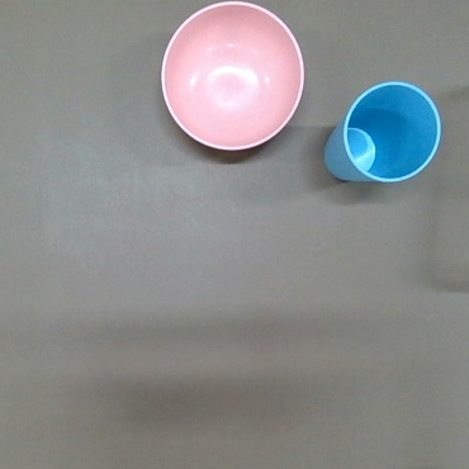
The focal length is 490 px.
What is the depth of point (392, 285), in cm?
54.0
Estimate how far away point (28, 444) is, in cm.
56.8
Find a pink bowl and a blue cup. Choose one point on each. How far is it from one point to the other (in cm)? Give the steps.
Pink bowl: at (232, 61), depth ≈ 49.5 cm
Blue cup: at (387, 138), depth ≈ 48.9 cm
Difference across the image ≈ 17.4 cm
Depth difference = 49.5 - 48.9 = 0.6 cm
Straight-line distance = sqrt(difference across the image^2 + depth difference^2) = sqrt(17.4^2 + 0.6^2) = 17.4 cm
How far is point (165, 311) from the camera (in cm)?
54.6
